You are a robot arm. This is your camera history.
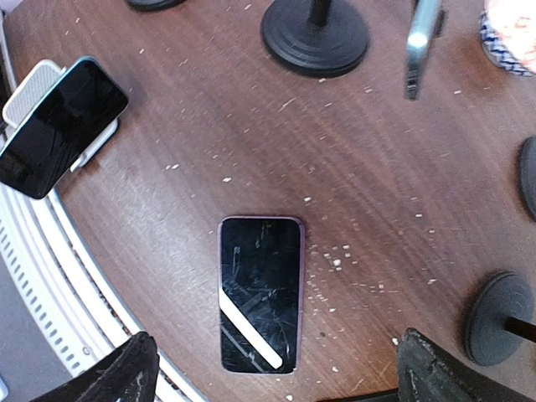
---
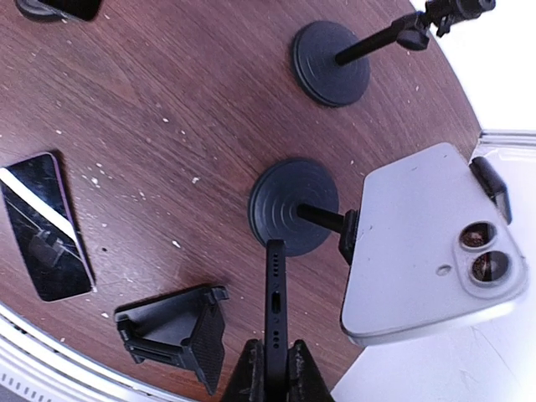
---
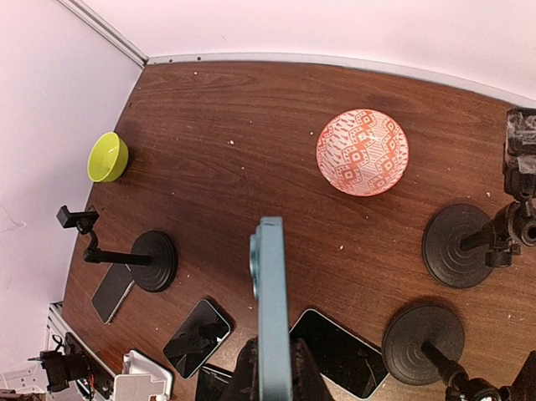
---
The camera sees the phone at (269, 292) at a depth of 7.5 centimetres.
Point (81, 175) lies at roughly 62.3 centimetres from the camera.
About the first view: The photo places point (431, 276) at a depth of 24.1 centimetres.
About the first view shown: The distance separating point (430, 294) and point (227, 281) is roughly 19.5 centimetres.
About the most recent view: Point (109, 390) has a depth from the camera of 44.4 centimetres.
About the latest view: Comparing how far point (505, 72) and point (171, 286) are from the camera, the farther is point (171, 286).
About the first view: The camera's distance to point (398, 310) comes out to 23.8 centimetres.
